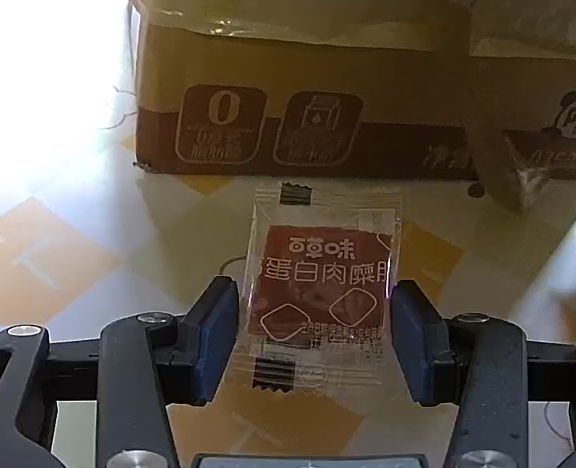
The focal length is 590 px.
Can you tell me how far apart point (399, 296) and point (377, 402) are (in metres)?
0.084

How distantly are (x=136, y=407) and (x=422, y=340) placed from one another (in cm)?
5.5

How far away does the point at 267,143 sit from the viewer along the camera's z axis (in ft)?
0.814

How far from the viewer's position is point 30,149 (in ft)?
0.802

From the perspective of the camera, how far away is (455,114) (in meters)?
0.254

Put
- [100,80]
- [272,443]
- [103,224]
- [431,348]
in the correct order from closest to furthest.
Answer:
[431,348] < [272,443] < [103,224] < [100,80]

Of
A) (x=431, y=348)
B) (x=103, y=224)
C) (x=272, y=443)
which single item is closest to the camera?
(x=431, y=348)

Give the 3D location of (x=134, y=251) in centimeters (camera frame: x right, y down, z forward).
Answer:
(-5.8, 0.8, 22.1)

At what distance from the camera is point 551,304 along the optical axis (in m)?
0.256

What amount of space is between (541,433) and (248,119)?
0.167 m

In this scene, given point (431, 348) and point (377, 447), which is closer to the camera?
point (431, 348)

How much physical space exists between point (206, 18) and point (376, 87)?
7.8 cm

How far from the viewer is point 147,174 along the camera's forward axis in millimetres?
250

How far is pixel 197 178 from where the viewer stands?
0.255 metres

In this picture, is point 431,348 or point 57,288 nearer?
point 431,348

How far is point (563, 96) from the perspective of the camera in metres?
0.258

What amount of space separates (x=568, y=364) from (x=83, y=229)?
184 mm

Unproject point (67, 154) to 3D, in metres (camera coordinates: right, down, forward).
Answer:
(-0.098, -0.033, 0.248)

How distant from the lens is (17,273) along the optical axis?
200mm

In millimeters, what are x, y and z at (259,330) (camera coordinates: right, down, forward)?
(-7, 24, 147)

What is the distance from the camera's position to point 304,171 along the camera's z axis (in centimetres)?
26.7

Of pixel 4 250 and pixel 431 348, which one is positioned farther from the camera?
pixel 4 250

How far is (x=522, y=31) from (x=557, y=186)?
126 millimetres
